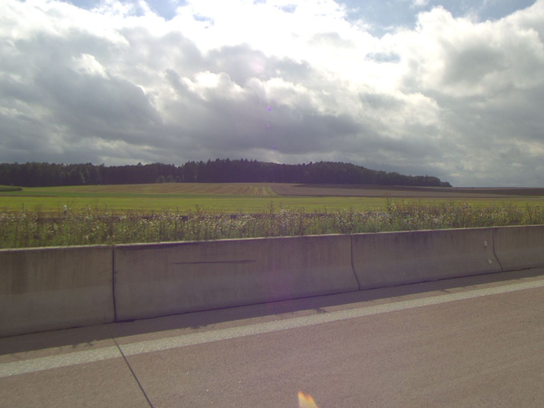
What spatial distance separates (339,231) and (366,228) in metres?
0.65

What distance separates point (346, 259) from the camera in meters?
6.79

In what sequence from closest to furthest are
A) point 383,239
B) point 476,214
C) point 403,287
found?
point 403,287, point 383,239, point 476,214

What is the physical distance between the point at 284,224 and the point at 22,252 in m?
3.45

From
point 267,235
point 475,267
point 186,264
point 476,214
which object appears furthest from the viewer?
point 476,214

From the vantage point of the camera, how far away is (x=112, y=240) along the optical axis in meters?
5.37

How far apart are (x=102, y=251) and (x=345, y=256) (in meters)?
3.53

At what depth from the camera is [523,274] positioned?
7.55 metres

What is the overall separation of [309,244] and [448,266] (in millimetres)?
2922

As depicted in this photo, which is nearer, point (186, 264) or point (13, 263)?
point (13, 263)

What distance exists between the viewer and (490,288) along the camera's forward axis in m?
6.60

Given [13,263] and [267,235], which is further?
[267,235]

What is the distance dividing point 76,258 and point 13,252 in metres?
0.61

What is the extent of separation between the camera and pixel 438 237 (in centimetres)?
779

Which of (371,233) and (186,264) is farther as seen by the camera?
(371,233)

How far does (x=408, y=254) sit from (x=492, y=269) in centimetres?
197

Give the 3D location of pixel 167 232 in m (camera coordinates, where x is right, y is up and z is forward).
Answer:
(-1.39, -0.36, 5.88)

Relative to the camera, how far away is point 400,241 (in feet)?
24.1

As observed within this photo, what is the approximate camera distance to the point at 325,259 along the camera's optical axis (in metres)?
6.57

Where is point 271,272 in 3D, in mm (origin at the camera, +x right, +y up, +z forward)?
(-4, -906, 6104)

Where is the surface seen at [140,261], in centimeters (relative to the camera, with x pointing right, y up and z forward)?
(-155, -65, 523)

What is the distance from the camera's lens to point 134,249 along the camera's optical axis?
17.2ft

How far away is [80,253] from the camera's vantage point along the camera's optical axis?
4908mm
